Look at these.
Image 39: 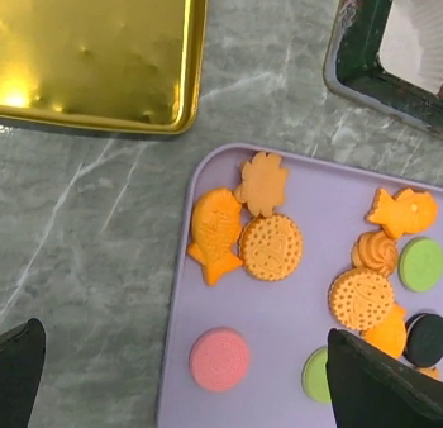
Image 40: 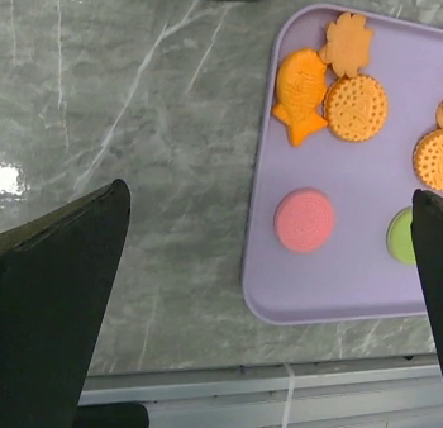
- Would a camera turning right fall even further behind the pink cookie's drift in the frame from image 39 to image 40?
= no
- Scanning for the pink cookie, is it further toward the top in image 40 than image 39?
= yes
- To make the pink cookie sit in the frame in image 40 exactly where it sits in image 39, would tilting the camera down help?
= no
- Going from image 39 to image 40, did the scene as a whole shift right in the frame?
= yes
